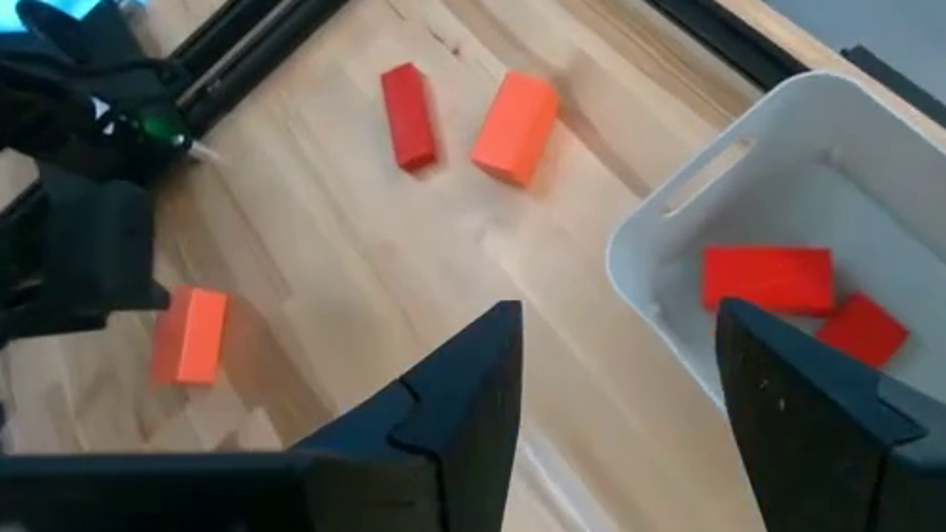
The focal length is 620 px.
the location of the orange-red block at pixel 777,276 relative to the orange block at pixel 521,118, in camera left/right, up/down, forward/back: 129 millimeters to the right, 88 millimeters down and 78 millimeters back
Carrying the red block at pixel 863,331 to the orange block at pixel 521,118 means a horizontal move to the left in the frame.
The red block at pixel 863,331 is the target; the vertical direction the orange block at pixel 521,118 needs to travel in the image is down.
